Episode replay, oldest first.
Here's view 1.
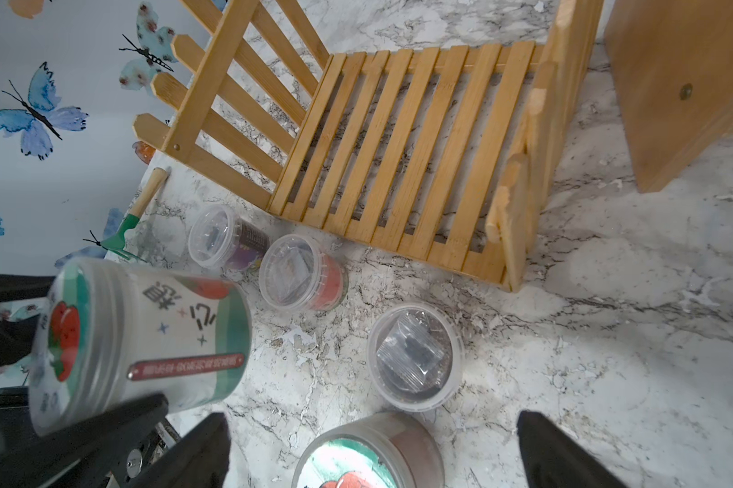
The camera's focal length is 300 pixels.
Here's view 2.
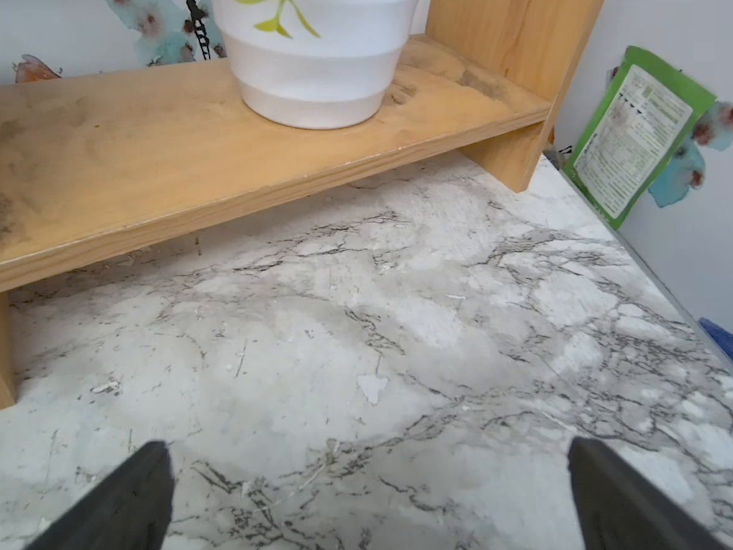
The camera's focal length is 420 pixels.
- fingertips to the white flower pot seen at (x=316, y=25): 17.1 cm
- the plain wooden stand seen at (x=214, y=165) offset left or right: 7.4 cm left
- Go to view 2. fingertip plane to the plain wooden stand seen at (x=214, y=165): 13.4 cm
